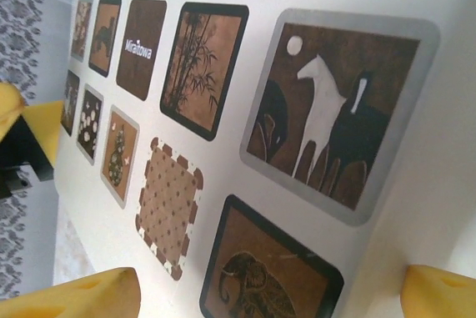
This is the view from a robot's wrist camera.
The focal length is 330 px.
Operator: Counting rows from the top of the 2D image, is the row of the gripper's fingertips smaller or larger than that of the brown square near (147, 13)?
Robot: Larger.
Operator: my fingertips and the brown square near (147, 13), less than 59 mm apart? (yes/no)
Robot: No.
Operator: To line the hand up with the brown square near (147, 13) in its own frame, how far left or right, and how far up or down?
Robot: Left by 49 mm, up by 68 mm.
